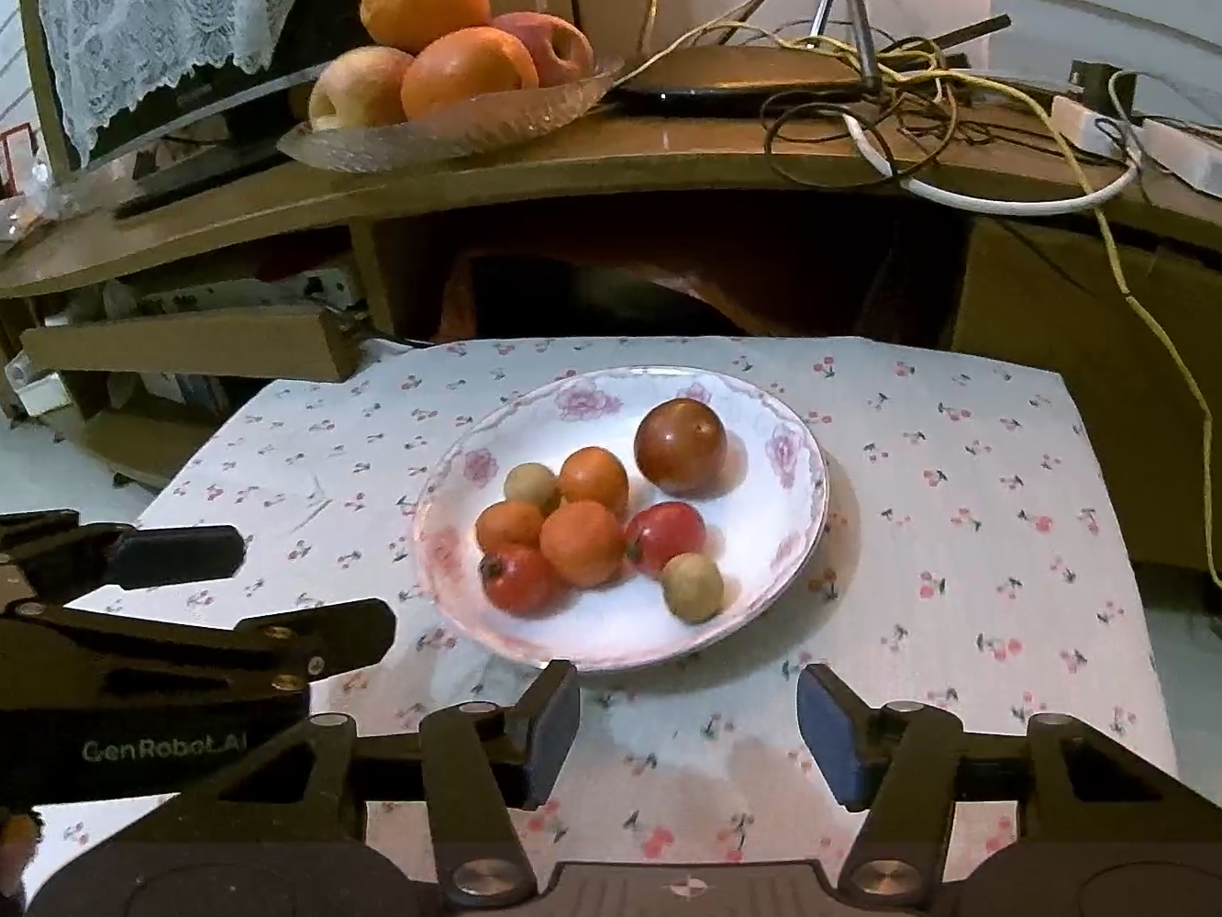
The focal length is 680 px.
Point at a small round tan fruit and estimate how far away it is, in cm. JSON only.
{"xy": [689, 580], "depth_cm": 24.6}
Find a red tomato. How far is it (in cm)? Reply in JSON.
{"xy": [664, 531], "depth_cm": 26.4}
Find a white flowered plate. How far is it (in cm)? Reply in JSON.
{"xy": [766, 509], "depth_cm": 29.2}
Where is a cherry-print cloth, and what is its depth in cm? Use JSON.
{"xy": [970, 580], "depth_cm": 26.9}
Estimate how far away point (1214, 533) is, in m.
0.386
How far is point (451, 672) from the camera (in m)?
0.260
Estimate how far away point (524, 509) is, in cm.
27.6
